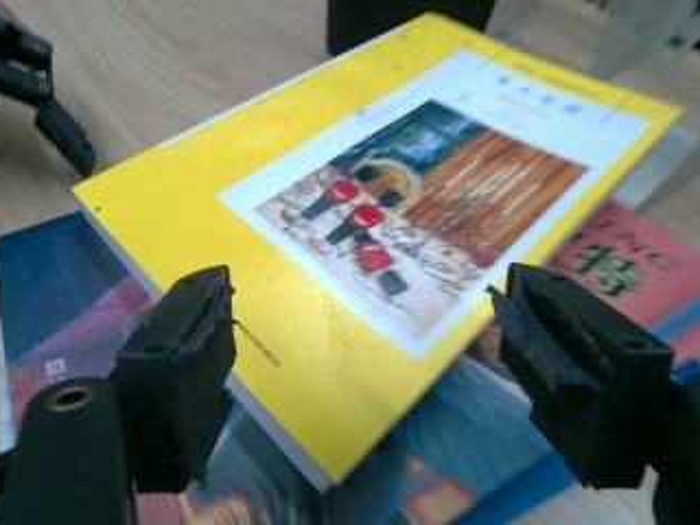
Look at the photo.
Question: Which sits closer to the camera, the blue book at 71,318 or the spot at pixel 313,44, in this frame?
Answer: The blue book at 71,318

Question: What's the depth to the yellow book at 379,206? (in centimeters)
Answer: 17.9 centimeters

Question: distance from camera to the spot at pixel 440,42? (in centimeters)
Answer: 25.8 centimeters

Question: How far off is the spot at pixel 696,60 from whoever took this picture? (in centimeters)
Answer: 40.0 centimeters

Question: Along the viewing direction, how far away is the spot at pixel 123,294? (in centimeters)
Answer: 16.5 centimeters

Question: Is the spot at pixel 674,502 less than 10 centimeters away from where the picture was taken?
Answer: Yes

